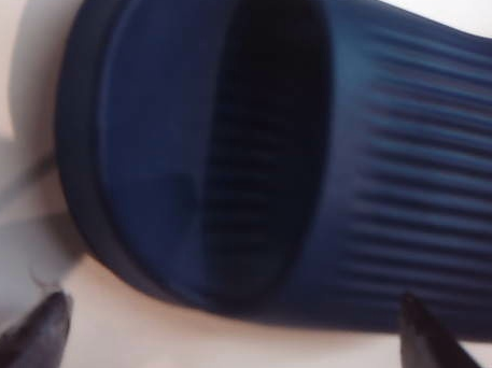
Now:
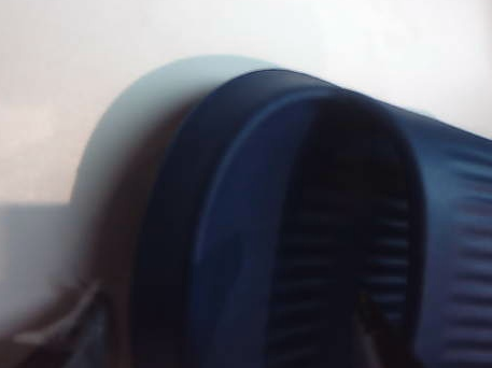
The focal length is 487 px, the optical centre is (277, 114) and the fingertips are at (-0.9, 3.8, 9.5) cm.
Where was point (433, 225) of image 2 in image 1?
[342, 96]
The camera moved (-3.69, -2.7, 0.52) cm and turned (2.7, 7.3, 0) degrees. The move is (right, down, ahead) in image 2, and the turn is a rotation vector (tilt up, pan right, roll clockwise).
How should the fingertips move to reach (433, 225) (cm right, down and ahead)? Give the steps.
Match in image 1: (342, 96)
Lens distortion: small
Corrected for the turn = (342, 96) rotated by (-2.7, -7.3, 0) degrees = (280, 119)
Shift in x = 280 − 433 = -153 px
Pixels from centre = 280 − 277 = 3 px
Depth = (focal length × move right − pixels from centre × move ahead) / shift = (487 × (-3.69) − 3 × 0.52) / (-153) = (-1797.03 − 1.56) / (-153) = -1798.59 / (-153) = 11.8 cm
Right of the camera = (x − centre x) × depth / focal length = (433 − 277) × 11.8 / 487 = 3.8 cm
Down from the camera = (y − centre y) × depth / focal length = (225 − 114) × 11.8 / 487 = 2.7 cm
From the fingertips = (right, down, depth) − fingertips = (3.8, 2.7, 11.8) − (-0.9, 3.8, 9.5) = (4.7, -1.1, 2.3) cm
Between the fingers? no
